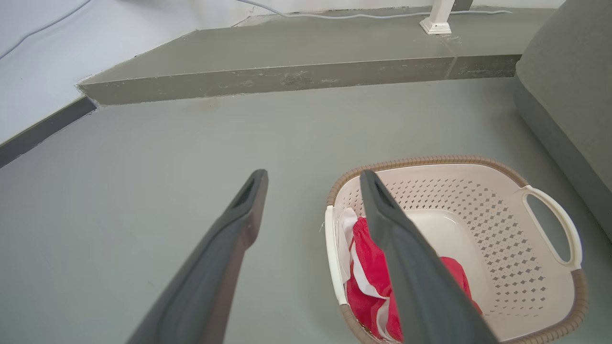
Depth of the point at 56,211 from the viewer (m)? 0.476 metres.
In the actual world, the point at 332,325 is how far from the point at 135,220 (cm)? They're about 41.8 centimetres apart.
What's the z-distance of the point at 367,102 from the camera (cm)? About 62.0 centimetres from the camera.
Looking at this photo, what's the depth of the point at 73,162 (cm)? 54.9 centimetres, roughly.
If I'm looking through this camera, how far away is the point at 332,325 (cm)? 34.8 centimetres, roughly.
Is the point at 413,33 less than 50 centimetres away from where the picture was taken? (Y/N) N
